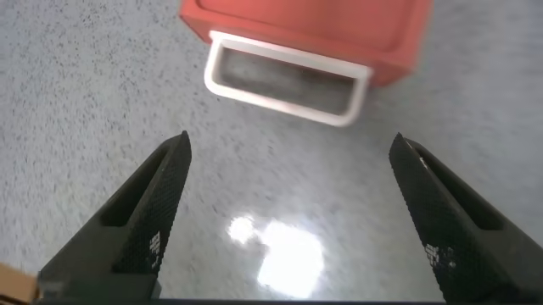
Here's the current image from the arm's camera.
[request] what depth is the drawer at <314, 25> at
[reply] 211 millimetres
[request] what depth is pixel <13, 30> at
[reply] 340 millimetres
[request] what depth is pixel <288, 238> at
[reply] 302 millimetres
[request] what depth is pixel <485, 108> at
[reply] 271 millimetres
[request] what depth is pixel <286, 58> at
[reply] 251 millimetres
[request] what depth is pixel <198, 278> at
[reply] 318 millimetres
